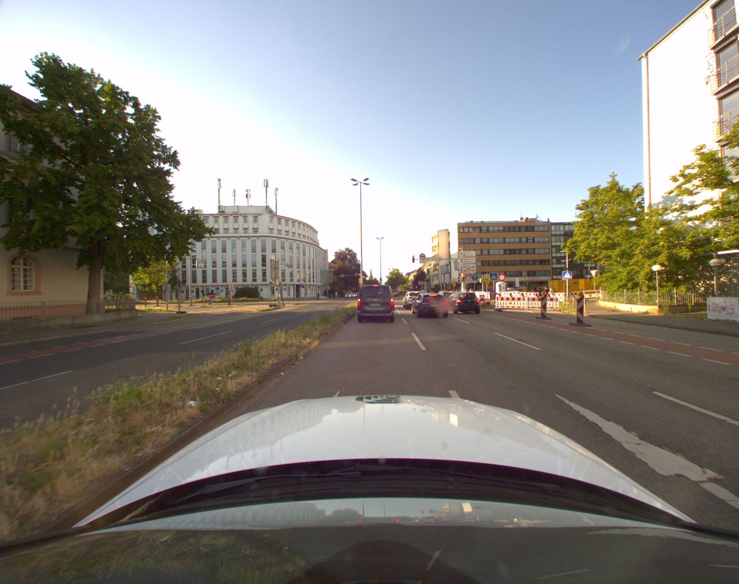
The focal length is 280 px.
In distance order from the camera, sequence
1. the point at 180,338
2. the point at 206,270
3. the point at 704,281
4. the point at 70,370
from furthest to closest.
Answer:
the point at 206,270 → the point at 704,281 → the point at 180,338 → the point at 70,370

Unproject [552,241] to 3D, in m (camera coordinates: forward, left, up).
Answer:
(69.83, -44.88, 12.16)

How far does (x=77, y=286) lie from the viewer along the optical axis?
19094 mm

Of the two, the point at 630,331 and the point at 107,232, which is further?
the point at 107,232

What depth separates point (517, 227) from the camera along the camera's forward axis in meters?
71.0

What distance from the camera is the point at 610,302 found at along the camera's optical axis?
65.7ft

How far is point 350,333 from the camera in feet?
33.9

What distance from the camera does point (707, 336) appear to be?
932 cm

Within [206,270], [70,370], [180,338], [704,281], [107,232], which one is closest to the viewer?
[70,370]

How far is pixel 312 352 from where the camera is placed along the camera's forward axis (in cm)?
710

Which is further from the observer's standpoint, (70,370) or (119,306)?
(119,306)

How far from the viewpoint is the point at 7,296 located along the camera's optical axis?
1552cm

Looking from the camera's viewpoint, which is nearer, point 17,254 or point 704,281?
point 17,254

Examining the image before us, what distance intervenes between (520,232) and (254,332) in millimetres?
73389

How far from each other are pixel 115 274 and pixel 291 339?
16.9 m

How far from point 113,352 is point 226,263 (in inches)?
2633

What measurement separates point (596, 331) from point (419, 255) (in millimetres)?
23160

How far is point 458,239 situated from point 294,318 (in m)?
60.1

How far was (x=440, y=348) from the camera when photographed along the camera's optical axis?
24.5ft

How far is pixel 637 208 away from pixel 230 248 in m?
72.7

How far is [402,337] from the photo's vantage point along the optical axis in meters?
9.20

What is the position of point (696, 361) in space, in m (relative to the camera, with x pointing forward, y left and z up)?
(5.88, -6.83, -1.49)

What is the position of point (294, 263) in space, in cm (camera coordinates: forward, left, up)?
(7381, 2133, 721)
